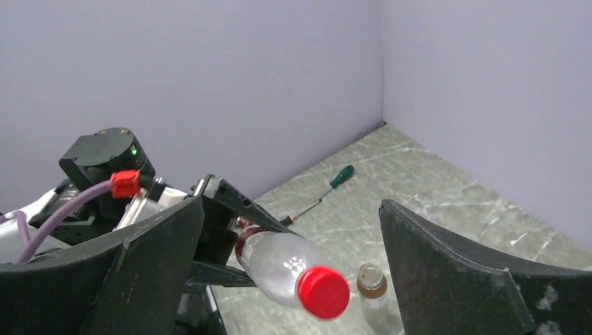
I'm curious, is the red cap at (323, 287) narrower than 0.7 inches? No.
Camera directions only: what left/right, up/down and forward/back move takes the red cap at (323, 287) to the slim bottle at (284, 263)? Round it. Left 1 inch, then up 0 inches, then forward 2 inches.
